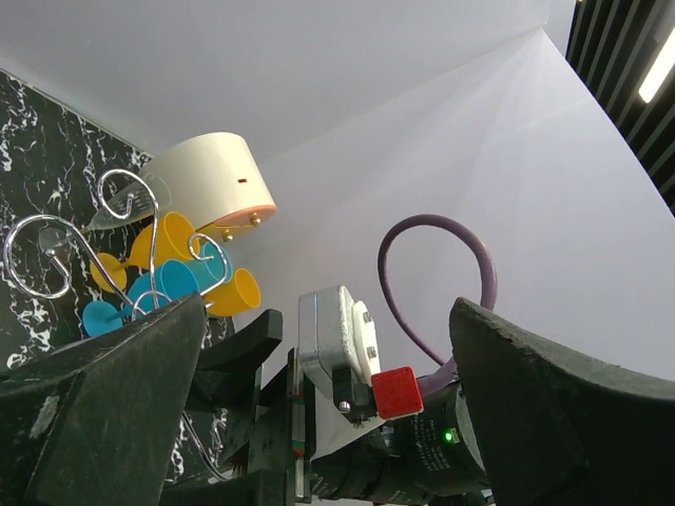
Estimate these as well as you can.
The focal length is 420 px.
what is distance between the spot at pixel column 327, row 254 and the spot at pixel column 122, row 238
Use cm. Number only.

45.7

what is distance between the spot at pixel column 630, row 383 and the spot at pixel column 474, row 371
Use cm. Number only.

5.1

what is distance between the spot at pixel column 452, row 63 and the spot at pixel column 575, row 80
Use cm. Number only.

27.2

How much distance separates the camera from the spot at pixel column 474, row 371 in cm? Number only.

12.3

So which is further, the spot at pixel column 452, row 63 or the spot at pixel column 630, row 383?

spot at pixel column 452, row 63

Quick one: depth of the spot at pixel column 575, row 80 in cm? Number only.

88.6

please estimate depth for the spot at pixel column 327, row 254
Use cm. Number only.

102.2

